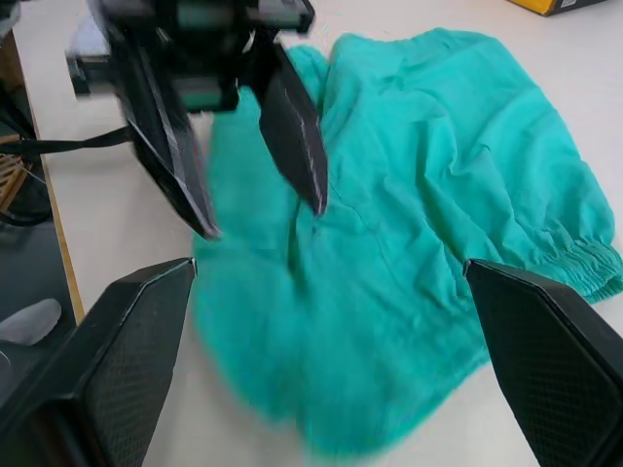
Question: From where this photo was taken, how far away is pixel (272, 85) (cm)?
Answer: I'd estimate 15.8cm.

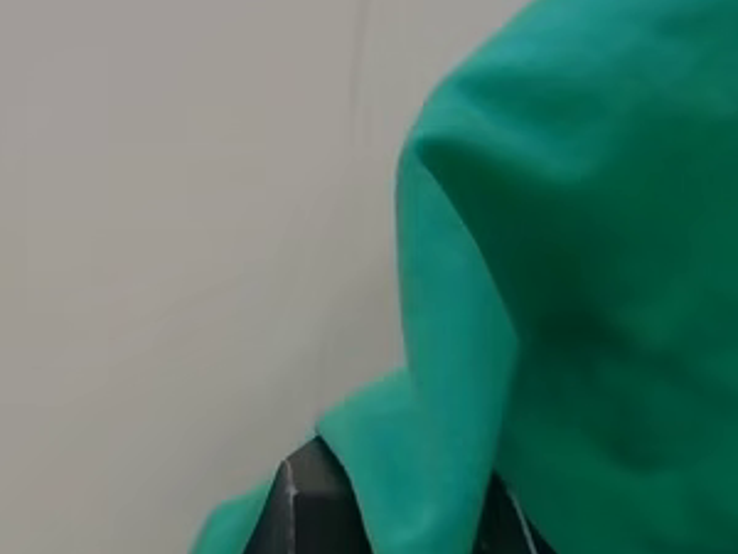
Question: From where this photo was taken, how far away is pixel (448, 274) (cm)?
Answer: I'd estimate 7.5cm.

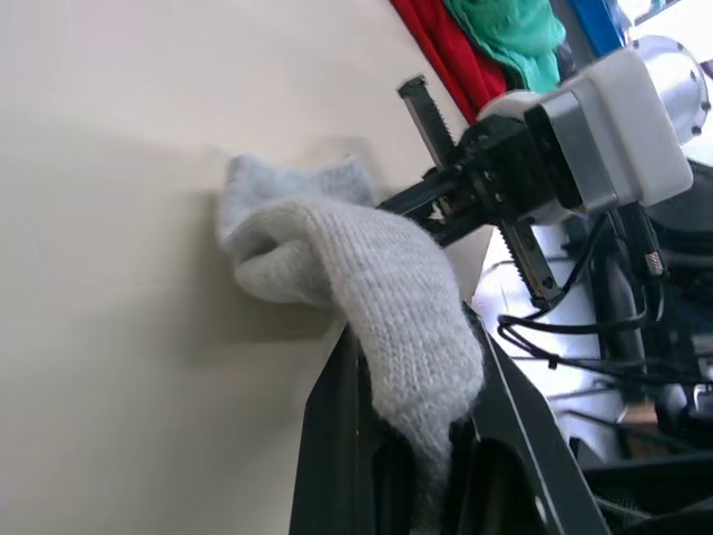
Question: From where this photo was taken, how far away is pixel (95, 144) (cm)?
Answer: I'd estimate 12.2cm.

